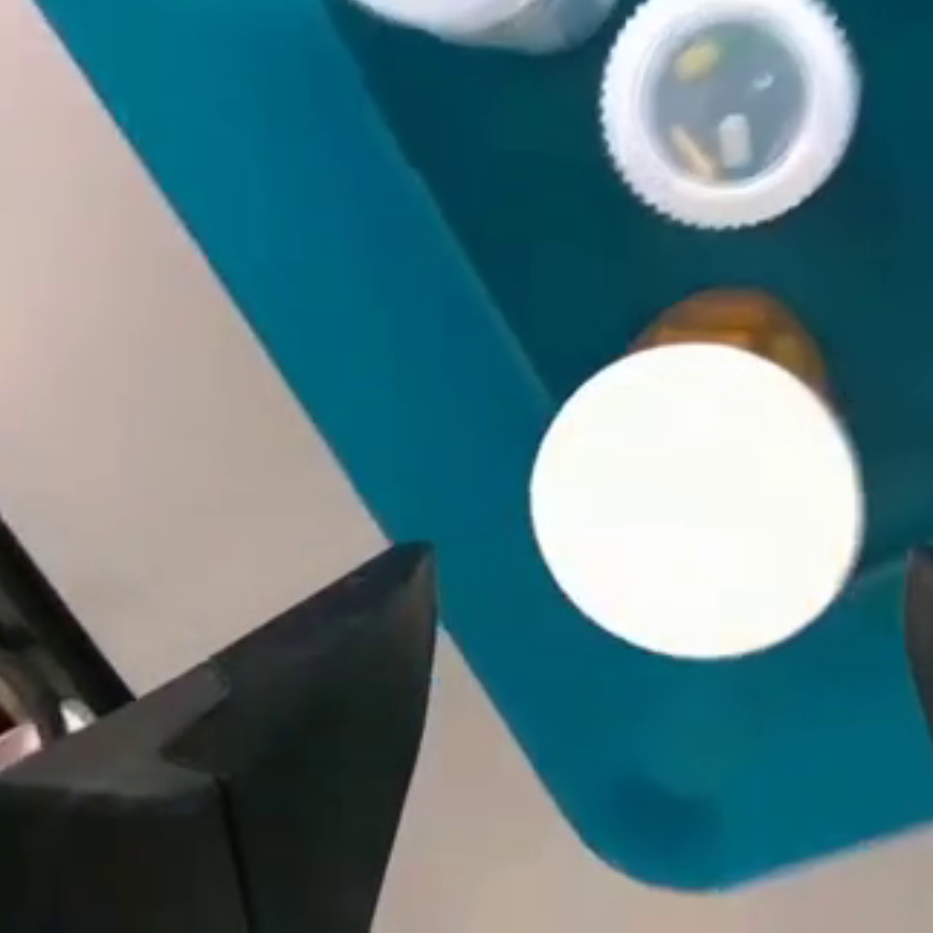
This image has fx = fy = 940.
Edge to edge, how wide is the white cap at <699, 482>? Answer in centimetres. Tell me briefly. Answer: 4.0 cm wide.
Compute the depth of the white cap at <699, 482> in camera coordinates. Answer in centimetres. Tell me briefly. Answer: I'd estimate 11.4 cm.
